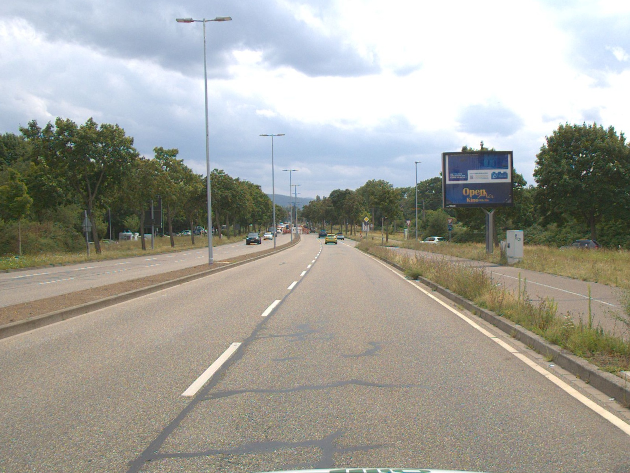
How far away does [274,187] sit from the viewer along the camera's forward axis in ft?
197

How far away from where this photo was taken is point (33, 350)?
8.38m

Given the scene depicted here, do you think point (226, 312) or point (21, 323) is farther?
point (226, 312)

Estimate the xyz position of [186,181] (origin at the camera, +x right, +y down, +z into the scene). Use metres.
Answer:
(-14.97, -6.06, 75.06)

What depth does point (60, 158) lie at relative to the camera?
1953 inches

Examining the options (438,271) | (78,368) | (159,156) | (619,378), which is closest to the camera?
(619,378)

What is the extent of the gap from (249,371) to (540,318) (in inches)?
194

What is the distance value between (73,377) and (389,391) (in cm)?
330

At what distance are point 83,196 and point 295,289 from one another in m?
41.0

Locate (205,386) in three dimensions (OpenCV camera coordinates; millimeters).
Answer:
(-1084, 1416, 6366)

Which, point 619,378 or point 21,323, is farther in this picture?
point 21,323

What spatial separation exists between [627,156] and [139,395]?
6075 cm

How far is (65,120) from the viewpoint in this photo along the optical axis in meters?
49.6

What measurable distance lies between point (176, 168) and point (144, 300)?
61.8 meters

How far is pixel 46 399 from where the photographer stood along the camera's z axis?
5938mm

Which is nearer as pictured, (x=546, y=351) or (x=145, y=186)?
(x=546, y=351)

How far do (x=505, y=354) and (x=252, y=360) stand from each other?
10.6 ft

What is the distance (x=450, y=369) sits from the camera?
710 centimetres

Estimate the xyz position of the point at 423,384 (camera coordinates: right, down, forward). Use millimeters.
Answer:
(1132, 1460, 6569)

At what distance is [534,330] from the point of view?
9.15m

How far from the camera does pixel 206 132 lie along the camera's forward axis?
27769 millimetres

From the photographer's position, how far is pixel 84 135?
157 feet

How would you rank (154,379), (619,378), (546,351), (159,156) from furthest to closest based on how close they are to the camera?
(159,156), (546,351), (154,379), (619,378)
